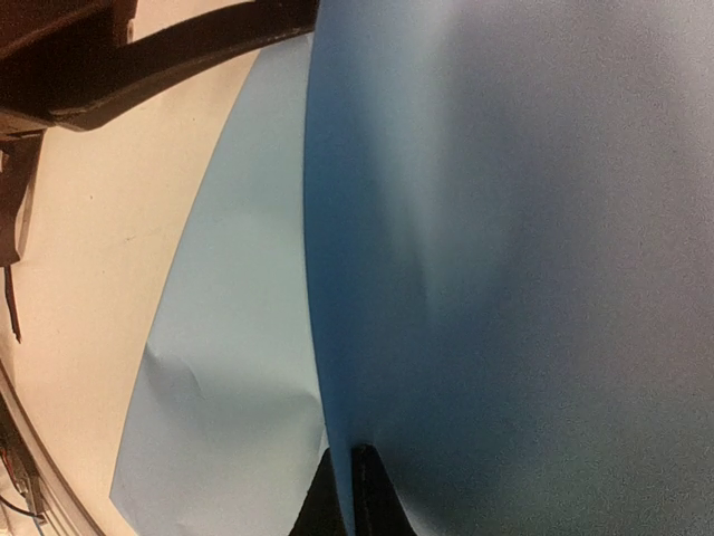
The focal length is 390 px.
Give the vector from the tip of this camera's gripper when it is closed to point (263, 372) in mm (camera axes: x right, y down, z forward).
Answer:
(-27, -21, 13)

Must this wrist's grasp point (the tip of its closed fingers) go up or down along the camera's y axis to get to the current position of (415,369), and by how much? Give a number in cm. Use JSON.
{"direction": "up", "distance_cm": 2.9}

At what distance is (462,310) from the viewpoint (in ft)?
0.26

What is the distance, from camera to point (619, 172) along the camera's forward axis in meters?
0.06

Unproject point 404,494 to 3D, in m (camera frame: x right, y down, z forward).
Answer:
(0.011, 0.046, 0.069)

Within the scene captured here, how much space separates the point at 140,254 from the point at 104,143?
0.226ft

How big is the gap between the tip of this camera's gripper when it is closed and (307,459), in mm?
15

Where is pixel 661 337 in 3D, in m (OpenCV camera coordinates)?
(0.067, 0.015, 0.062)

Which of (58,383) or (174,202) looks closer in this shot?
(174,202)

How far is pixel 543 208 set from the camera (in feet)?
0.23

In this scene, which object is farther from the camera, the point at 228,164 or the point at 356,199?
the point at 228,164

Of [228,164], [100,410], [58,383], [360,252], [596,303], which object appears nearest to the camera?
[596,303]

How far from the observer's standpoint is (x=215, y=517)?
0.12m

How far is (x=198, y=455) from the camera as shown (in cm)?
12.3

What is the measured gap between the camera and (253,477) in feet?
0.36

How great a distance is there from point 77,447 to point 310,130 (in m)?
0.24

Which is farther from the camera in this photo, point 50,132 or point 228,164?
point 50,132

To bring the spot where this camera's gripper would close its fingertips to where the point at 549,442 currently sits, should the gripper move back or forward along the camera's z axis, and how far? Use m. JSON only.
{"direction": "back", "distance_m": 0.024}

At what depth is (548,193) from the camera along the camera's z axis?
0.07 m

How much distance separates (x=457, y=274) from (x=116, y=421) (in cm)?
17.5

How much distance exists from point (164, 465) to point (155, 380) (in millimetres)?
39

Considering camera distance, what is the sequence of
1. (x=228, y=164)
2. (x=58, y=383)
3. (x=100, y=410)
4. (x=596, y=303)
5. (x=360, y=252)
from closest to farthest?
1. (x=596, y=303)
2. (x=360, y=252)
3. (x=228, y=164)
4. (x=100, y=410)
5. (x=58, y=383)

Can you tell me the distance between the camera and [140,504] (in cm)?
15.4

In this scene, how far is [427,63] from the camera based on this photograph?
83 mm

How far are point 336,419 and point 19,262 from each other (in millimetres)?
297

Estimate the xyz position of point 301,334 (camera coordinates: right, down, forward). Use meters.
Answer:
(-0.012, 0.017, 0.099)
